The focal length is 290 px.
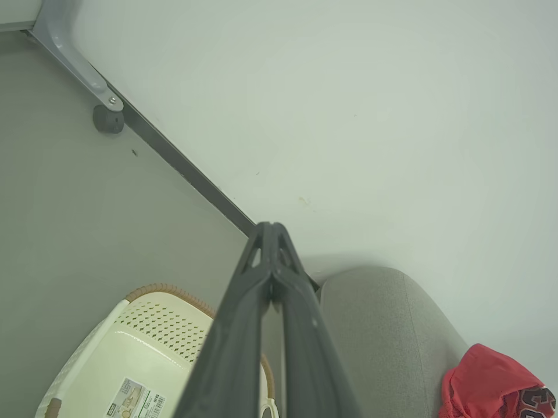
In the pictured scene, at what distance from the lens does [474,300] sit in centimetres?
81.0

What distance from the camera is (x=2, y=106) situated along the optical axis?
453mm

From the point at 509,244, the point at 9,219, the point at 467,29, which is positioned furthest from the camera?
the point at 509,244

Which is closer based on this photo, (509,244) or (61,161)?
(61,161)

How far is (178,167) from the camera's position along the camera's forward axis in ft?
2.298

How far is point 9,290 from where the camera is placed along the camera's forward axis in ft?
1.176

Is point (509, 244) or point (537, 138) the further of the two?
point (509, 244)

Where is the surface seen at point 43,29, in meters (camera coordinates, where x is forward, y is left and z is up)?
(0.493, 0.433, 0.334)

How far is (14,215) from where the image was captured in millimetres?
402

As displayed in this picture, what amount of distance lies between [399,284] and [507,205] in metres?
0.291

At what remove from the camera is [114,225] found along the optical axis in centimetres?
52.2

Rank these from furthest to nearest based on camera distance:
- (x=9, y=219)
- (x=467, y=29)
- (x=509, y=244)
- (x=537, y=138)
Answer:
(x=509, y=244), (x=537, y=138), (x=467, y=29), (x=9, y=219)

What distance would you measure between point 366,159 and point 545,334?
0.833m

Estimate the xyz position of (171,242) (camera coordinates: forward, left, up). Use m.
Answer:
(0.605, 0.233, -0.073)

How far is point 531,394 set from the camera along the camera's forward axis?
446 millimetres

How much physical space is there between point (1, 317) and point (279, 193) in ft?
1.819

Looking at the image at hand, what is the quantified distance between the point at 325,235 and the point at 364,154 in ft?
0.801

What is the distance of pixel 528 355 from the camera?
3.023 feet

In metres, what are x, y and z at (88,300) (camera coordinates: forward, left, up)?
(0.431, 0.308, -0.148)

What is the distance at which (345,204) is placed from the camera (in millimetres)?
694

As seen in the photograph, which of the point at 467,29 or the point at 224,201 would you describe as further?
the point at 224,201

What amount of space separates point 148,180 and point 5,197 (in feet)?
0.870

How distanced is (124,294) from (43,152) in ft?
0.952
